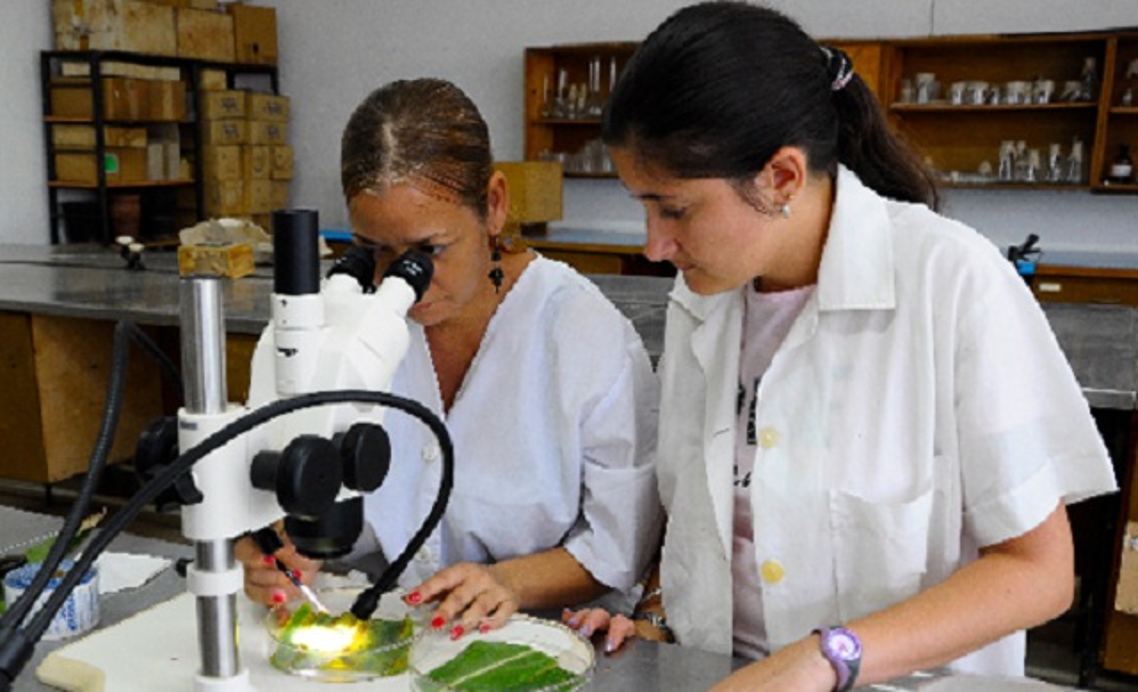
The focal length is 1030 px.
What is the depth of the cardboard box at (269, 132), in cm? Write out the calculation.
Endpoints: (247, 132), (287, 132)
Actual size ≈ 25.5 cm
Size in the image = 287 - 247 = 40 px
Distance = focal length * actual size / size in the image = 1030 * 25.5 / 40 = 656.6 cm
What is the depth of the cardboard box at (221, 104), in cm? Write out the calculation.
Endpoints: (201, 104), (246, 103)
Actual size ≈ 26.3 cm
Size in the image = sqrt((246 - 201)^2 + (104 - 103)^2) = 45 px
Distance = focal length * actual size / size in the image = 1030 * 26.3 / 45 = 602.0 cm
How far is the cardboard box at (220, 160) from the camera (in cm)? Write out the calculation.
Endpoints: (203, 162), (242, 162)
Actual size ≈ 23.2 cm
Size in the image = 242 - 203 = 39 px
Distance = focal length * actual size / size in the image = 1030 * 23.2 / 39 = 612.7 cm
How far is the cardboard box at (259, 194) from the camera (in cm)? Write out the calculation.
Endpoints: (257, 178), (257, 213)
Actual size ≈ 22.0 cm
Size in the image = 213 - 178 = 35 px
Distance = focal length * actual size / size in the image = 1030 * 22.0 / 35 = 647.4 cm
